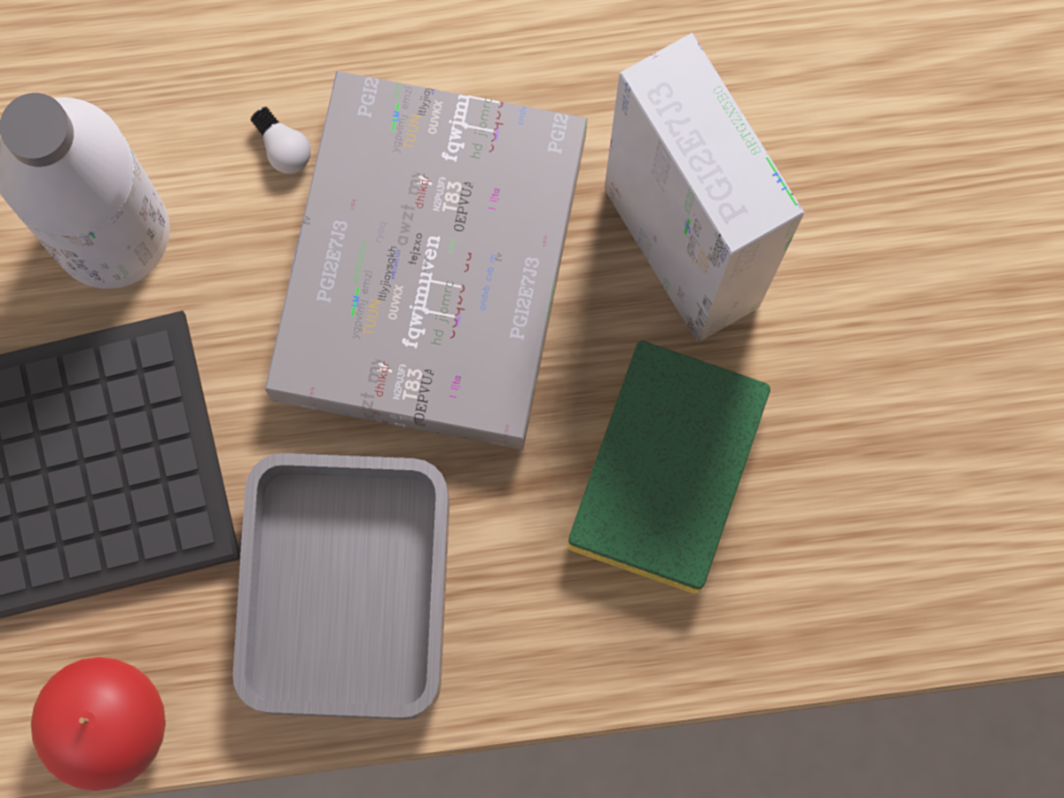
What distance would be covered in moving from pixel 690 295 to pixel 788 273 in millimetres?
79

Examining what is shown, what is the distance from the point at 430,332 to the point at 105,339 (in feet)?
0.547

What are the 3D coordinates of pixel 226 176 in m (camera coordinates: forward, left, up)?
(1.100, 0.159, 0.116)

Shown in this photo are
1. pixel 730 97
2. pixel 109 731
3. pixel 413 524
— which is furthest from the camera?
pixel 413 524

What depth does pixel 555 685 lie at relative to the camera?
1052 millimetres

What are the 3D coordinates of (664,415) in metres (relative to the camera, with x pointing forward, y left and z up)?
(1.049, -0.066, -0.008)

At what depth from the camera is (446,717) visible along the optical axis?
3.441ft

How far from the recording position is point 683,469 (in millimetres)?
1044

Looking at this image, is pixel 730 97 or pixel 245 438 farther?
pixel 245 438

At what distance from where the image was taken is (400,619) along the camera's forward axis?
105.5 cm

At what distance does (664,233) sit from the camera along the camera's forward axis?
3.333ft

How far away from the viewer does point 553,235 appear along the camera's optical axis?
3.481 feet

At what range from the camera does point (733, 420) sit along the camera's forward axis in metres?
1.049

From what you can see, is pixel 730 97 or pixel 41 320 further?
pixel 41 320

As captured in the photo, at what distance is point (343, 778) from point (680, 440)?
84.0 cm

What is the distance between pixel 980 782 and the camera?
1.797 m

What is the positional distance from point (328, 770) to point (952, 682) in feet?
1.030
